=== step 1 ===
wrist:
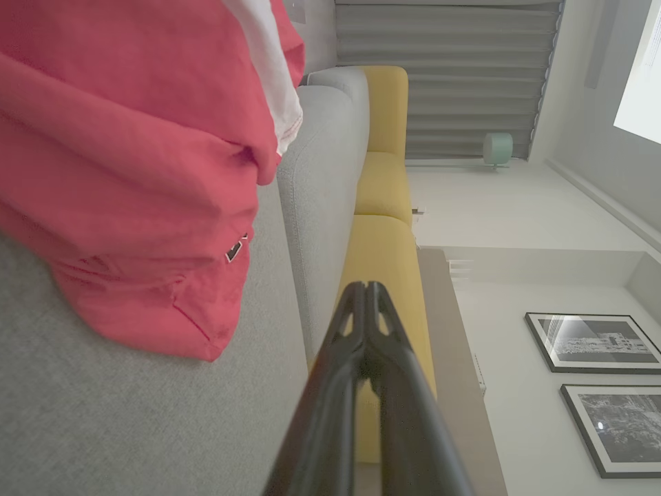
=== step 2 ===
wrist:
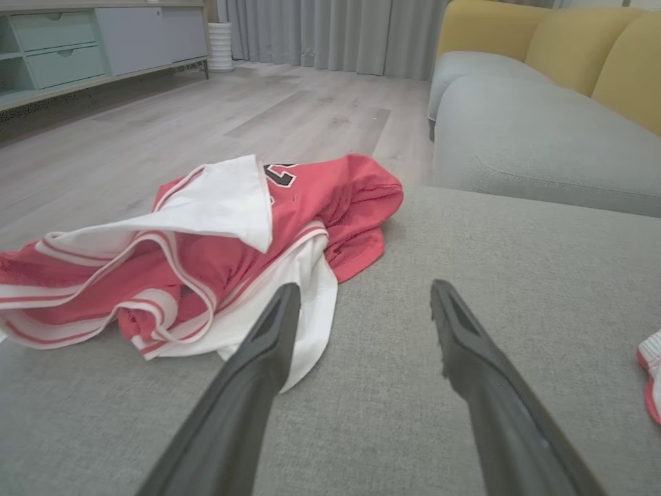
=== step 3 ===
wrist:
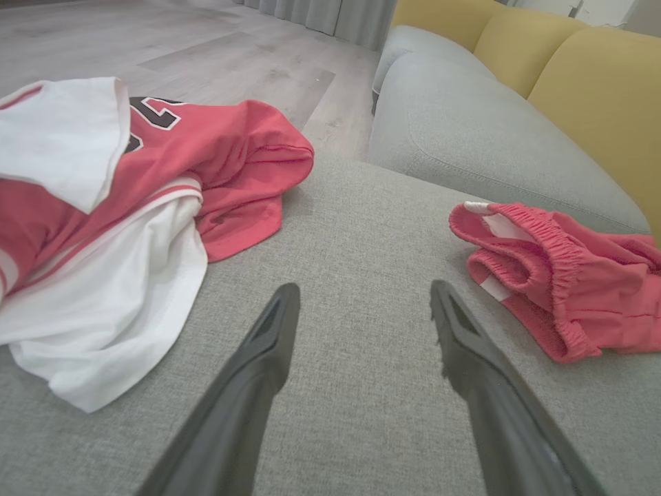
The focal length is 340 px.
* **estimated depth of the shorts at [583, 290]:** 19 centimeters
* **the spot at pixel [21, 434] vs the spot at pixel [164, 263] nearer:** The spot at pixel [21, 434]
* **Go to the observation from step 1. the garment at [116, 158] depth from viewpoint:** 9 centimeters
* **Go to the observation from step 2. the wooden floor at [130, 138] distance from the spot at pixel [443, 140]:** 139 centimeters
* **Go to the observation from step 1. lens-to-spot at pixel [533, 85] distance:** 324 centimeters
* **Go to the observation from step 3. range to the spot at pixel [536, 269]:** 19 centimeters
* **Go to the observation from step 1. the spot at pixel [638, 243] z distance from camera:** 197 centimeters
